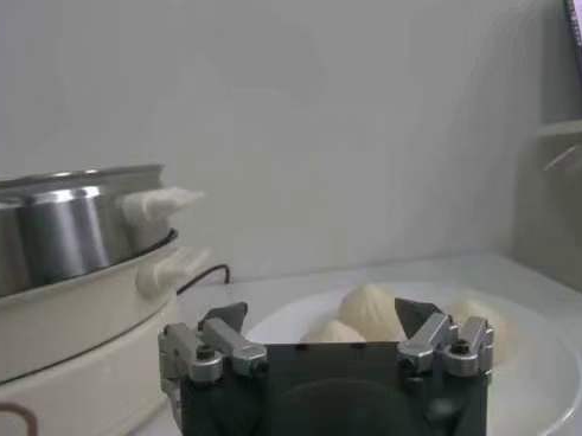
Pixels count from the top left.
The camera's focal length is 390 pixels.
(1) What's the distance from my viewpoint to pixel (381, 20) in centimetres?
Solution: 66.0 cm
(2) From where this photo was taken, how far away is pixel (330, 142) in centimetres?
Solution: 68.7 cm
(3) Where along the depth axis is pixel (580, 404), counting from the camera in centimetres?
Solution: 29.2 cm
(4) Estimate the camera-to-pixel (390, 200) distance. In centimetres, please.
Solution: 70.4 cm
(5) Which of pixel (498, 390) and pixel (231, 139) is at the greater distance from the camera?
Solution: pixel (231, 139)
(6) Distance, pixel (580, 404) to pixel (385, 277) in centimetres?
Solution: 35.5 cm
